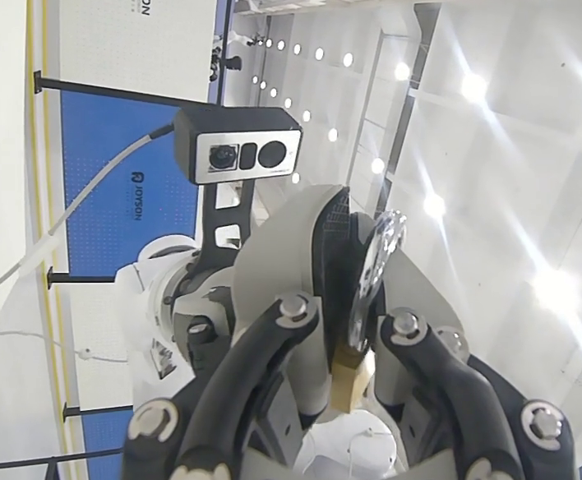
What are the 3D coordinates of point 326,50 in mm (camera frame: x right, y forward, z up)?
(798, 8791, 4325)

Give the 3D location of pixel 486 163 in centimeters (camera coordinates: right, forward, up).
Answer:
(311.5, 587.2, 122.2)

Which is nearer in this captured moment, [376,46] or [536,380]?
[536,380]

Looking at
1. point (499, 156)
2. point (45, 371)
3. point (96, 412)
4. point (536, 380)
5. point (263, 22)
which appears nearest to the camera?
point (45, 371)

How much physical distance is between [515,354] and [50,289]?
19.187ft

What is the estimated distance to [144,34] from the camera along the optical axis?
8.610 ft

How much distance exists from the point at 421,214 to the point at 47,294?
5816mm

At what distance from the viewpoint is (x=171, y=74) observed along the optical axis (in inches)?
109.33

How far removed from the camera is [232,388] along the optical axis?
8.0 cm

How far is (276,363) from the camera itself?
0.089 m

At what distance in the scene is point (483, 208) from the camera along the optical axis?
234.70 inches

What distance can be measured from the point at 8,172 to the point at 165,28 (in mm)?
2549

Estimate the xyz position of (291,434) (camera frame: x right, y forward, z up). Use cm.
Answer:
(0.0, 9.5, -4.6)

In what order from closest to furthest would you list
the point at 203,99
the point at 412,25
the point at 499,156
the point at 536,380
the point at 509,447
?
the point at 509,447 → the point at 203,99 → the point at 536,380 → the point at 499,156 → the point at 412,25

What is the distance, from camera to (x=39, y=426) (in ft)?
10.940

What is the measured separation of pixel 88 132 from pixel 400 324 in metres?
3.224

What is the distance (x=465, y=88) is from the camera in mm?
6140

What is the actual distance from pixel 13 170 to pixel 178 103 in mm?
2612

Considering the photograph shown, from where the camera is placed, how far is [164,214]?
3.344 meters

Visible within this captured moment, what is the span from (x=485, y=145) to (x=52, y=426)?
254.64 inches

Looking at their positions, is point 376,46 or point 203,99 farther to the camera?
point 376,46

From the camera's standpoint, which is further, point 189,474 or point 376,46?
point 376,46

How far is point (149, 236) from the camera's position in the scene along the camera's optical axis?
11.210 feet
